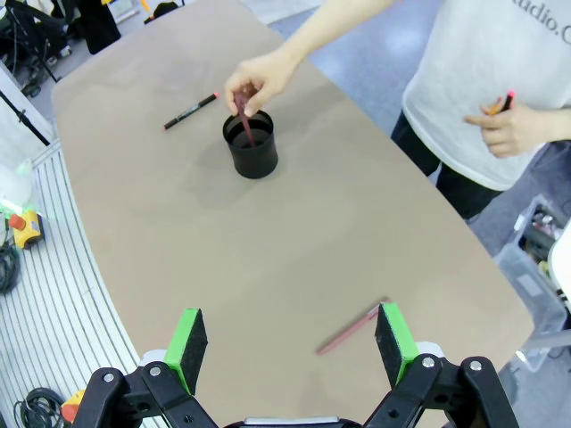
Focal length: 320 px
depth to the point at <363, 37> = 204.3 cm
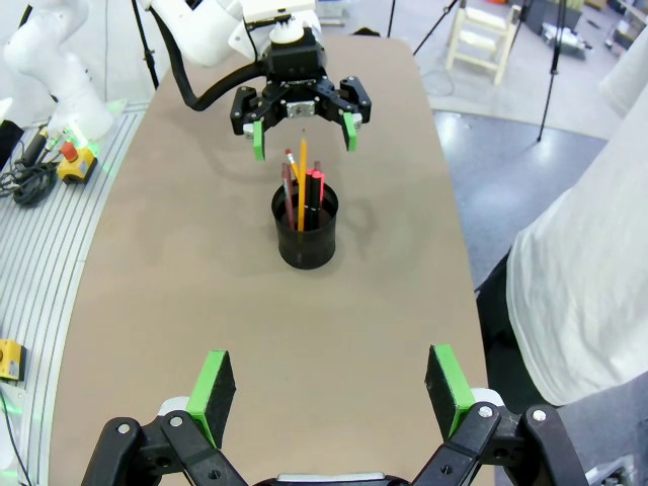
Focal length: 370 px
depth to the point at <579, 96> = 244.2 cm
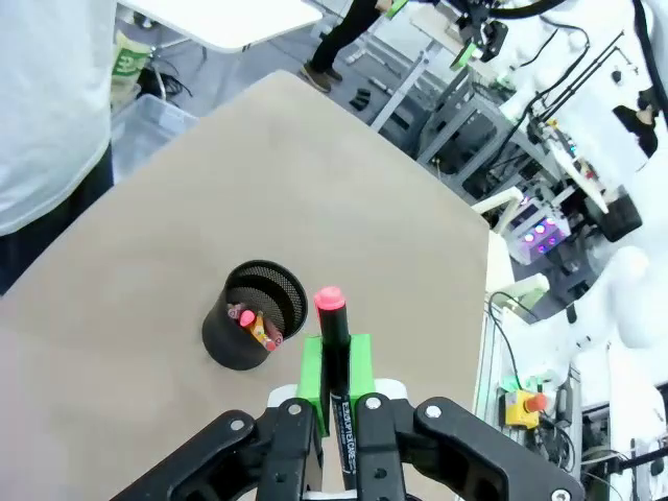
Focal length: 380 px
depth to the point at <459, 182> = 244.7 cm
